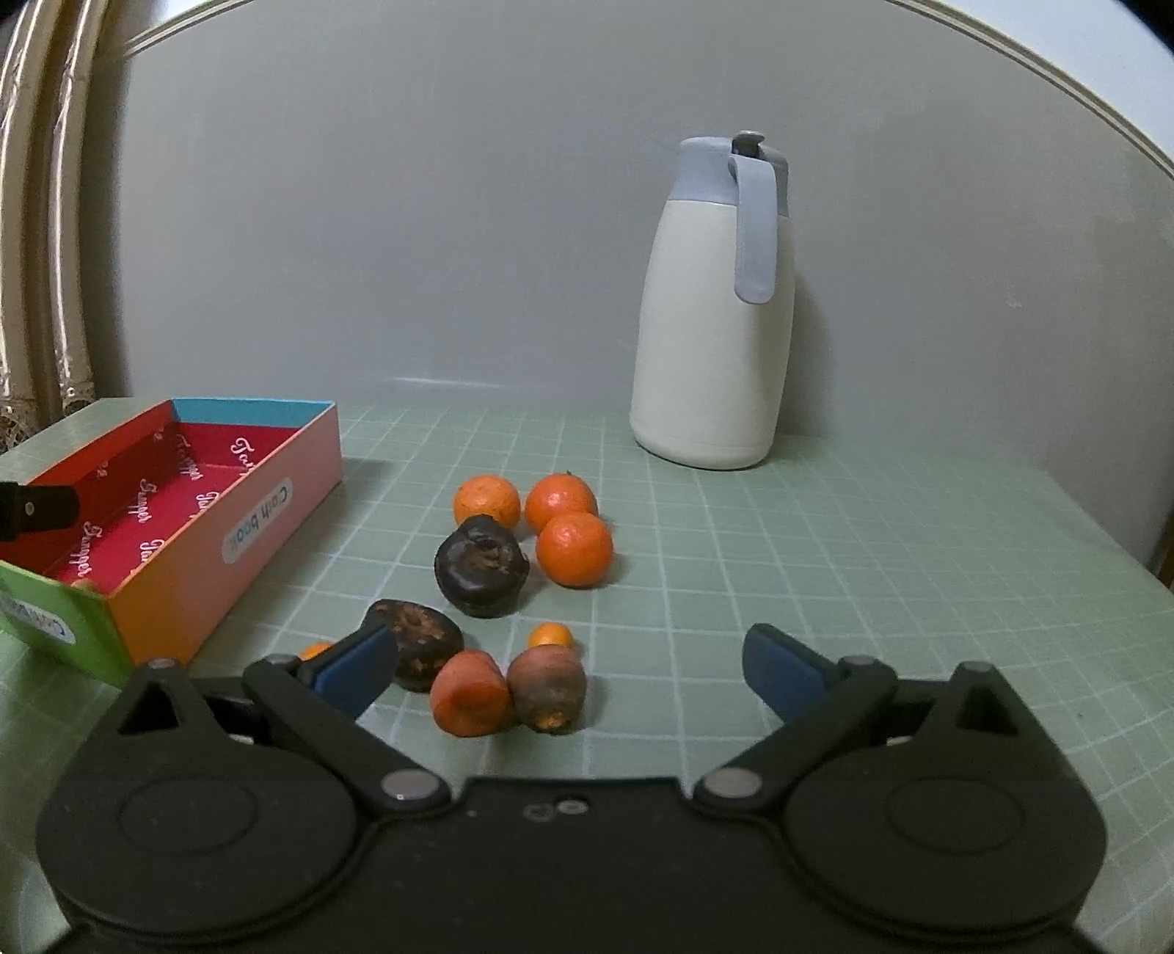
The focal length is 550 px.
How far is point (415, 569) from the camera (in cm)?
28.7
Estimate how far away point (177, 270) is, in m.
0.517
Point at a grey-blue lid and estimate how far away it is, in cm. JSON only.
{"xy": [704, 172], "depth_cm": 34.4}
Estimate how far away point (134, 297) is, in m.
0.534
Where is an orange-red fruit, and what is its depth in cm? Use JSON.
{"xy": [469, 694], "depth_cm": 18.0}
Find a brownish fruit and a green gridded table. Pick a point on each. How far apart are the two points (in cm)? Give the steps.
Brownish fruit: pixel (549, 688), depth: about 18.8 cm
Green gridded table: pixel (843, 529), depth: about 35.6 cm
Gap across the image: about 20.7 cm
Depth gap = 35.6 - 18.8 = 16.8 cm
Total distance = sqrt(gap across the image^2 + depth gap^2) = sqrt(20.7^2 + 16.8^2) = 26.7 cm
